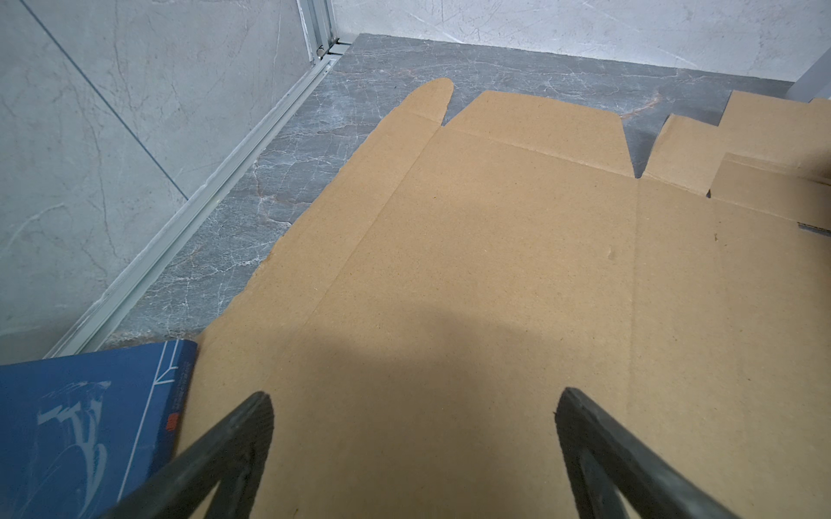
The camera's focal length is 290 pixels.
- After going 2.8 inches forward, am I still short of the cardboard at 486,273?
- Yes.
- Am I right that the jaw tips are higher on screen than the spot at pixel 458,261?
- No.
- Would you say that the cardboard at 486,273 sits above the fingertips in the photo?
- Yes.
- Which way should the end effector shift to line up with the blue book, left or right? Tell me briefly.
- It's left for the blue book.
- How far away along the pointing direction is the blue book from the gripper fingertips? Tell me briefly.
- The blue book: 1 inch.
